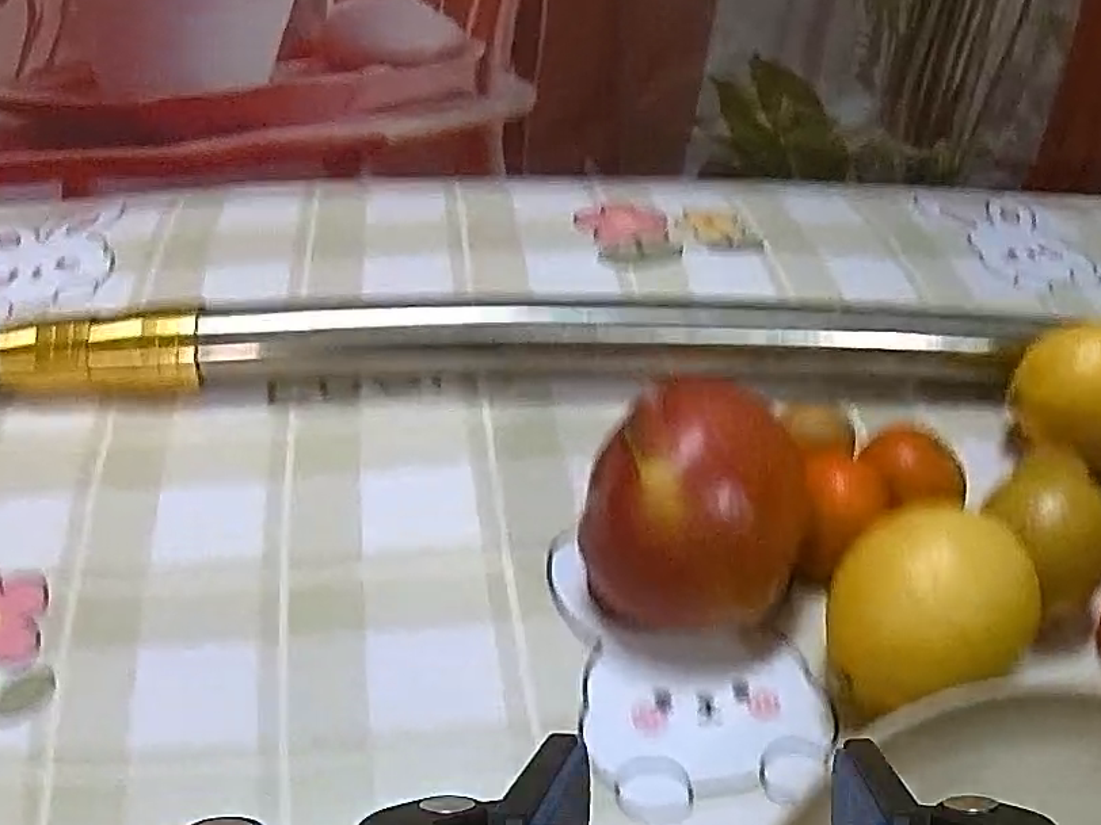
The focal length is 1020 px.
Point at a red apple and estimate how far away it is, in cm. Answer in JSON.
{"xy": [697, 522], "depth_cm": 25.1}
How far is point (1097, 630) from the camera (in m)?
0.309
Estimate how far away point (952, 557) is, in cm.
25.4
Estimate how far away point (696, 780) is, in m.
0.252
